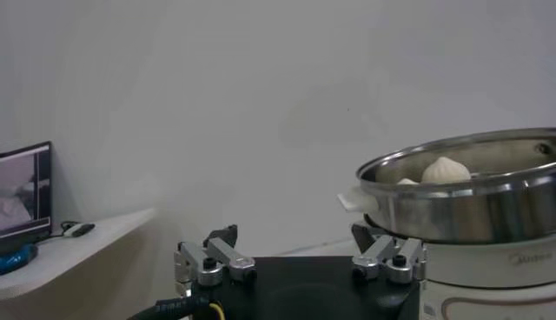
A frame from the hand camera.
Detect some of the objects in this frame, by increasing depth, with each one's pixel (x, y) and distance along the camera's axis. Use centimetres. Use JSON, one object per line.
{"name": "metal steamer pot", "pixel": [510, 196], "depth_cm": 27.3}
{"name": "white steamer base", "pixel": [531, 263], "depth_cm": 28.2}
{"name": "white steamed bun", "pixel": [444, 170], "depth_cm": 48.1}
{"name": "black monitor", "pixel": [25, 173], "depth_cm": 69.0}

